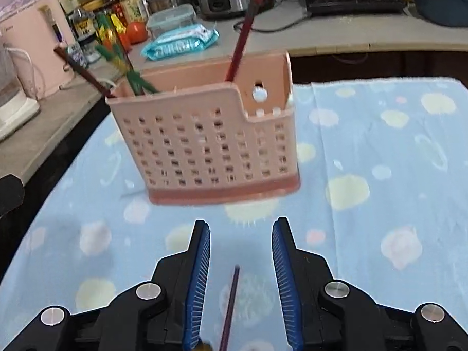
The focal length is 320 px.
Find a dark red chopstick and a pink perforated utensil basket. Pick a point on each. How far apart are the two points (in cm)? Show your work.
Dark red chopstick: pixel (233, 292), depth ≈ 27.3 cm
Pink perforated utensil basket: pixel (207, 139), depth ≈ 31.4 cm
Gap in the image plane ≈ 14.3 cm
Depth gap = 31.4 − 27.3 = 4.1 cm
Straight-line distance = √(gap in the image plane² + depth gap²) = √(14.3² + 4.1²) = 14.9 cm
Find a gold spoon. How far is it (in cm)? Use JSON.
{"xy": [204, 350], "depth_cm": 22.9}
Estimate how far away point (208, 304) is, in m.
0.267
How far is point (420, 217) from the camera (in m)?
0.288
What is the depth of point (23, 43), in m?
0.615
